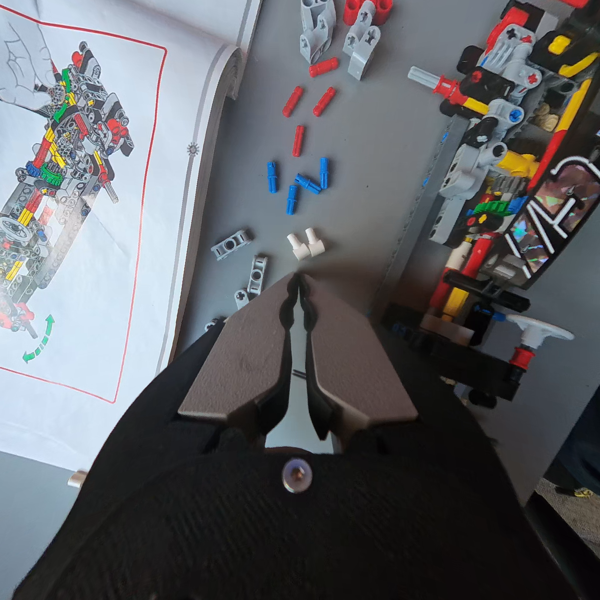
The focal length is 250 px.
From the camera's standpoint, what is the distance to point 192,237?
13.2 cm

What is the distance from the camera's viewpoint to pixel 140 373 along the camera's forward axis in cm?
14.7

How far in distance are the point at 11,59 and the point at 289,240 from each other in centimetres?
16.0

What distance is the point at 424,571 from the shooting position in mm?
39

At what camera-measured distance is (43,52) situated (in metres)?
0.123

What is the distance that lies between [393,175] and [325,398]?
13.4 centimetres

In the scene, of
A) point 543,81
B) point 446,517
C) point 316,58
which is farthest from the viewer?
point 316,58

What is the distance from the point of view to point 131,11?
11.7cm

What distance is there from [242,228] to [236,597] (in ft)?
0.473

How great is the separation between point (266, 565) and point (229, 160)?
164 millimetres

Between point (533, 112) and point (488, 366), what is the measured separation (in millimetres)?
117

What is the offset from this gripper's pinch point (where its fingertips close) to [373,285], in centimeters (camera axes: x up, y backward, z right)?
(-0.6, -0.3, 4.6)

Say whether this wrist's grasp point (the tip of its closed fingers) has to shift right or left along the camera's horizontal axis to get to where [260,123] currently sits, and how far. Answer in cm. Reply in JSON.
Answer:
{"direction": "left", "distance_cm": 2.2}

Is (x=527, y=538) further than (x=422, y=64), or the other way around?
(x=422, y=64)

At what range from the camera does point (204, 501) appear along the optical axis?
46 mm

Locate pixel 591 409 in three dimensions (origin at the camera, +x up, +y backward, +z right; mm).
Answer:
(-99, -229, 265)

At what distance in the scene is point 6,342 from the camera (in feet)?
0.490

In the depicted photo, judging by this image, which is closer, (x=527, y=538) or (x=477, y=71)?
(x=527, y=538)

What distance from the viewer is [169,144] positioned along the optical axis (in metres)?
0.120

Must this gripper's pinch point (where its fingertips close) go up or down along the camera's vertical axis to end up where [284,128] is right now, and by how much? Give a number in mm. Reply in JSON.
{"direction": "up", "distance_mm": 81}

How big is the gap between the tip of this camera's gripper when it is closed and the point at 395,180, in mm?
78

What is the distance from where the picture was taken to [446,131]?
137 mm

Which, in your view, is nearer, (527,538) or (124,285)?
(527,538)

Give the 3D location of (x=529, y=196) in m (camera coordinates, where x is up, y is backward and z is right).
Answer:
(0.040, -0.098, 0.090)

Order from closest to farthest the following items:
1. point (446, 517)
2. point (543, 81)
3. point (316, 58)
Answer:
1. point (446, 517)
2. point (543, 81)
3. point (316, 58)

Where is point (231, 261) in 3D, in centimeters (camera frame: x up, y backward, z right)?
(2.3, -15.3, -4.1)

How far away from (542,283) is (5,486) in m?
0.378
